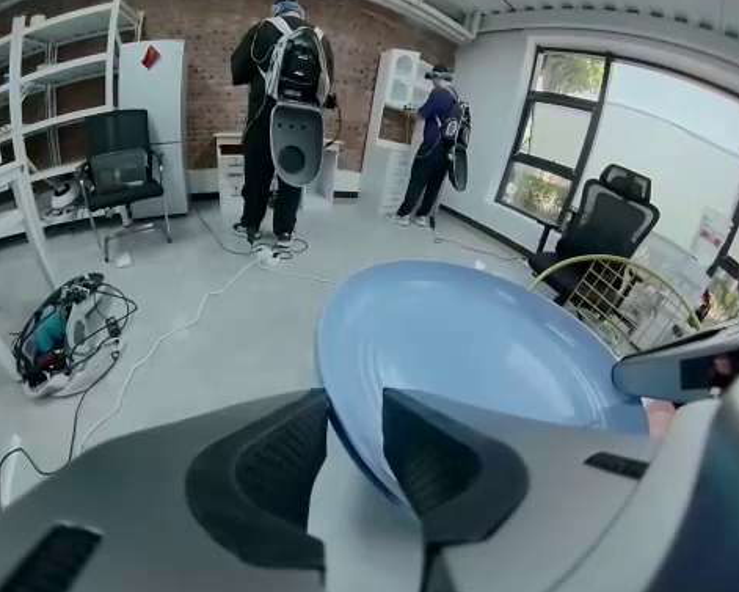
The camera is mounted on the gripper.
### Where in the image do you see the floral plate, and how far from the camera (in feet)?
floral plate not found

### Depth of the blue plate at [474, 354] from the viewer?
0.5 ft

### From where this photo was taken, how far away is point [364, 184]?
9.1 ft

